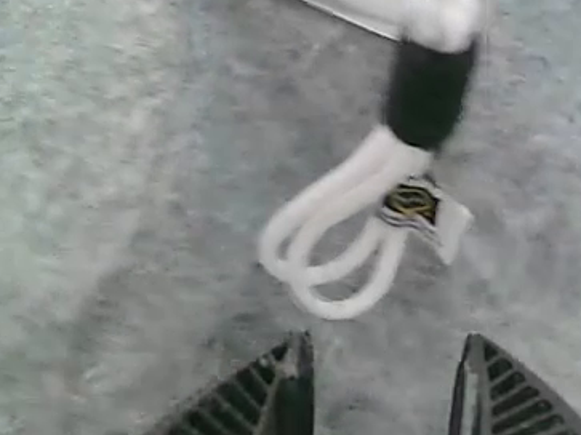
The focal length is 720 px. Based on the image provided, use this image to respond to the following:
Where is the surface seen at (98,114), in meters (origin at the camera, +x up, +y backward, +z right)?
(0.038, -0.275, -0.070)

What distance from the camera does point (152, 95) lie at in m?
0.281

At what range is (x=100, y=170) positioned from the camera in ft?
0.865

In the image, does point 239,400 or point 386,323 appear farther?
point 386,323

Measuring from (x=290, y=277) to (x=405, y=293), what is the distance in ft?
0.132

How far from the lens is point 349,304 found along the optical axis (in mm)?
245

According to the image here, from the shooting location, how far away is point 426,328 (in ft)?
0.796

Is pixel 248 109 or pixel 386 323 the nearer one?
pixel 386 323

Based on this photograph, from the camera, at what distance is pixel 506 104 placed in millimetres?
293

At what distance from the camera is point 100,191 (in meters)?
0.260

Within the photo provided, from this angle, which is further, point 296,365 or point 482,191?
point 482,191

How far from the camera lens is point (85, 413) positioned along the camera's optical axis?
8.84 inches

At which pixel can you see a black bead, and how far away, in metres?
(428, 91), 0.139 metres

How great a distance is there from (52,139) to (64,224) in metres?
0.035

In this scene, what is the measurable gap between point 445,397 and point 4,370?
0.136 metres

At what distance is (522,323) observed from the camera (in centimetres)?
24.6

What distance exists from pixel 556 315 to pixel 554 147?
0.243ft

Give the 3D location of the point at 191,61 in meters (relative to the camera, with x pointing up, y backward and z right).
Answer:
(0.061, -0.290, -0.039)
